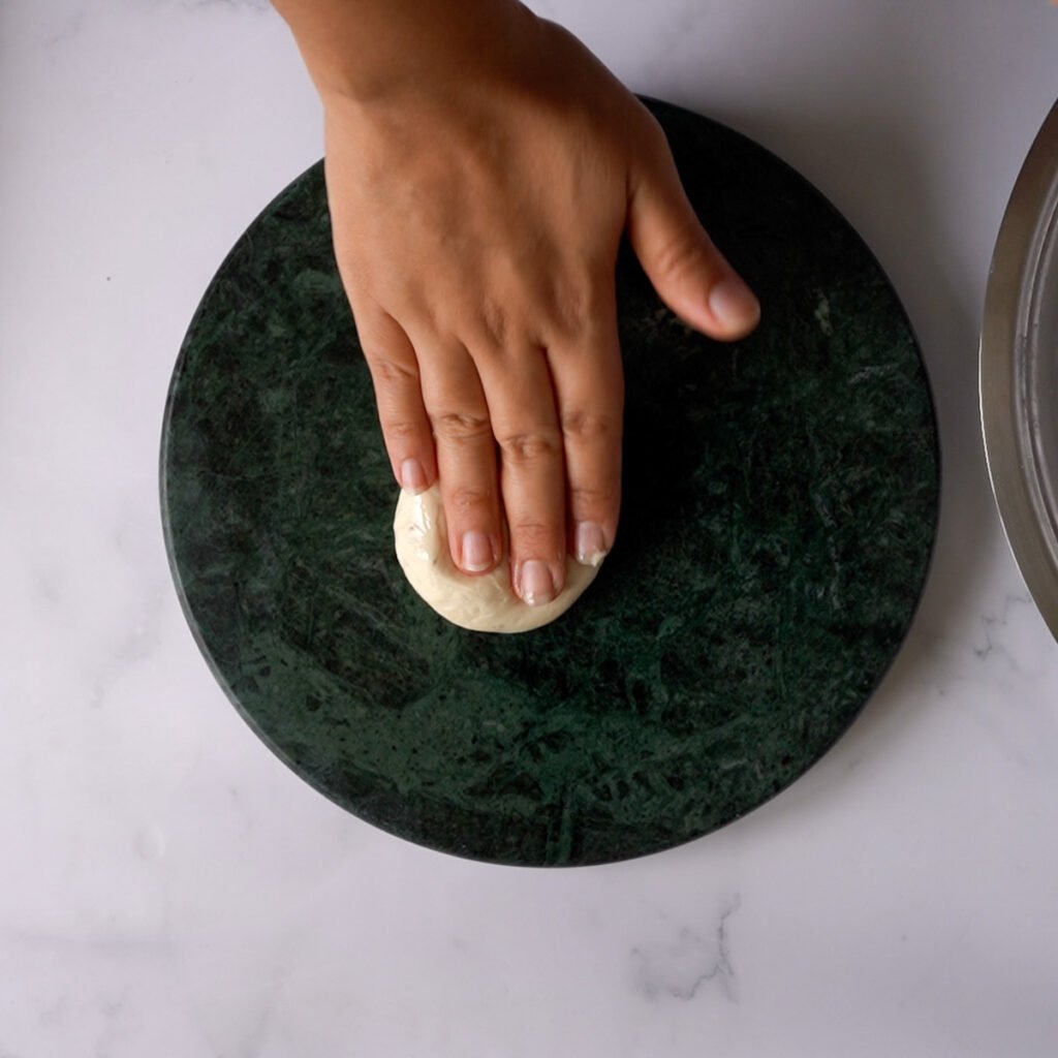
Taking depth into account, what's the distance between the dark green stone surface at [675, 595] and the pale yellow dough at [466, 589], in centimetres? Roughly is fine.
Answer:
7
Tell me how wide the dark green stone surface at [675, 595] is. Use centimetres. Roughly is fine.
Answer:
25
